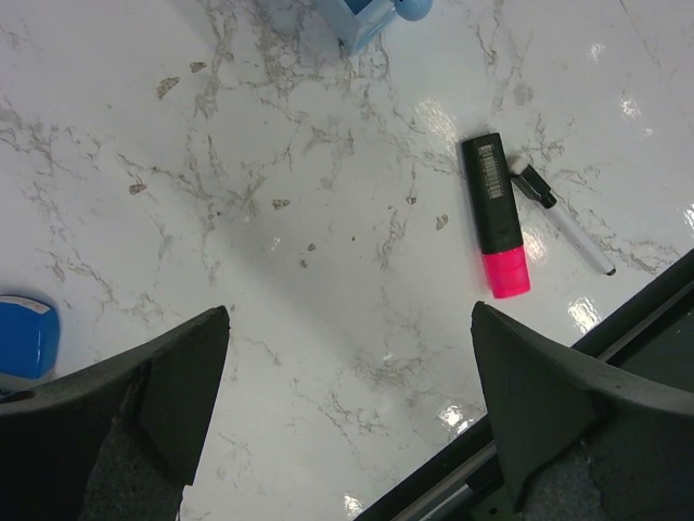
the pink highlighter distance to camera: 27 cm
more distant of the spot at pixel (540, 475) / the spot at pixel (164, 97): the spot at pixel (164, 97)
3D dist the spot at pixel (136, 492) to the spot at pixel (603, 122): 31 cm
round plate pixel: can't see any round plate
